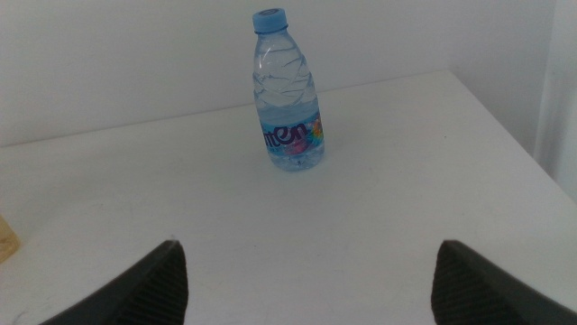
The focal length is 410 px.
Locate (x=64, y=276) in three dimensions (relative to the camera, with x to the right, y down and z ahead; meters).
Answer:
(-0.207, 0.106, 0.379)

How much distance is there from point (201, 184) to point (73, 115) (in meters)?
0.33

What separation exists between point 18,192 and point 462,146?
21.53 inches

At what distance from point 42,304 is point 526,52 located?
0.70m

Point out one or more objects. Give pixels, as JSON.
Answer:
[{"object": "water bottle", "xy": [287, 95]}]

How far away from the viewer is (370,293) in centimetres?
30.2

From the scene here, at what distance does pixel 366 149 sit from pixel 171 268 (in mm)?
392

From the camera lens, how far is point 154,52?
61.1 cm

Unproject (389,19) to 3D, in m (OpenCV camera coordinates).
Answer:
(0.146, -0.205, 0.591)

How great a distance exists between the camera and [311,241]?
1.186ft

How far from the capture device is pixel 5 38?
591 millimetres

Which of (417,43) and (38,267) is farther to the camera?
(417,43)

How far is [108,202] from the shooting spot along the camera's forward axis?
47.4 centimetres

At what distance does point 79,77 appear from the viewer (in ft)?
2.07

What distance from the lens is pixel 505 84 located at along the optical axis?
654 mm

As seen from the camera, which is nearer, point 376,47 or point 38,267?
point 38,267

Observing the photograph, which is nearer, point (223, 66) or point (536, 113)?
point (223, 66)

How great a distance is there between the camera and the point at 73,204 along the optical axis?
48.3 cm
